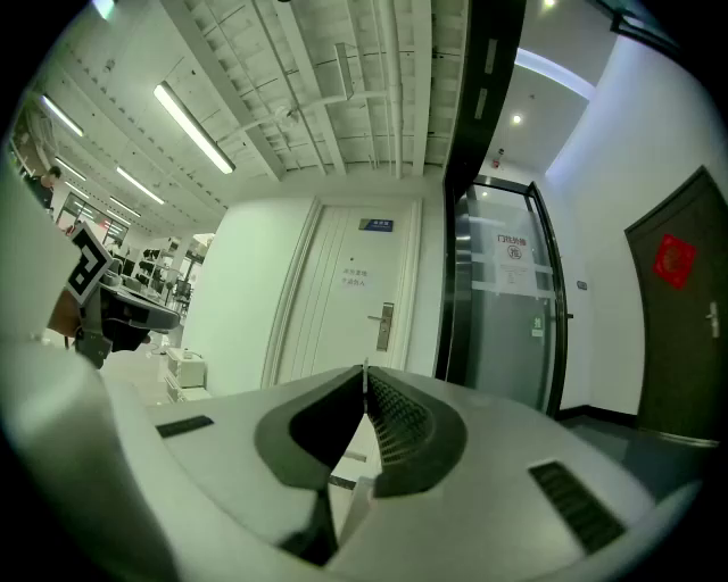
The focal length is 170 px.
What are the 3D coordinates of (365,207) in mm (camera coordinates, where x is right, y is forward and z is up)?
(-6, 1614, 784)

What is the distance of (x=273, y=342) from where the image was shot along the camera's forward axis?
1.216m

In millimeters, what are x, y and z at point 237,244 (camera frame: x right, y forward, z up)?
(-1410, 1595, 454)

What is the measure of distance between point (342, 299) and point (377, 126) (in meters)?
1.734

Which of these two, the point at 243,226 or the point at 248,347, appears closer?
the point at 248,347

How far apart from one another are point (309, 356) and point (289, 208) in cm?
150.7

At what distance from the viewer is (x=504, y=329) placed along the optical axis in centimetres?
91.9

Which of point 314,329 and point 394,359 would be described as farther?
point 314,329

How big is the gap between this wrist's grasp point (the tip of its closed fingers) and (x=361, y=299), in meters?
1.193

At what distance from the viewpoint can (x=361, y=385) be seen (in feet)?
0.318

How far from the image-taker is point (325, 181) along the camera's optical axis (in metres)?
1.795

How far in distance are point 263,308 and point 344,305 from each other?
693 millimetres

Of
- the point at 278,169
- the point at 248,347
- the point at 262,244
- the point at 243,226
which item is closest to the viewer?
the point at 248,347

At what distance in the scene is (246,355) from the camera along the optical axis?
1196 mm

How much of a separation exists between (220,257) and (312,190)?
1296mm

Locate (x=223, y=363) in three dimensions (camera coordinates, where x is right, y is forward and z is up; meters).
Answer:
(-1.270, 1.195, -0.684)

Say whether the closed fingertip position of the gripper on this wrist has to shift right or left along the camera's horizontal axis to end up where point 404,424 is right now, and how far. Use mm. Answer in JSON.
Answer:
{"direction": "right", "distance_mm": 25}

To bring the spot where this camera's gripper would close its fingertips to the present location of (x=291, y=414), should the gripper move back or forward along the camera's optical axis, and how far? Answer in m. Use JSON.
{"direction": "back", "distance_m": 0.052}

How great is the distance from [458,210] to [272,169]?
2.202 metres

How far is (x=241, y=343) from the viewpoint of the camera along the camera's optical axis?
4.039 ft

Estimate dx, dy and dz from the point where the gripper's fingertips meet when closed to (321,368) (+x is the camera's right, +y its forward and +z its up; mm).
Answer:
(-317, 1041, -542)

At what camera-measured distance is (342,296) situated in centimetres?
132.0

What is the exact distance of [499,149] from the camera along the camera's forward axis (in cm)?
254.9

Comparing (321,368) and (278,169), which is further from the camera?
(278,169)

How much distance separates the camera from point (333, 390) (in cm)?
7.5

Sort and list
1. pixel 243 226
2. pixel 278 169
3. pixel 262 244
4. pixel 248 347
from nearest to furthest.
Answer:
1. pixel 248 347
2. pixel 262 244
3. pixel 243 226
4. pixel 278 169

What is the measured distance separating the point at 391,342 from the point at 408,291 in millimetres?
385
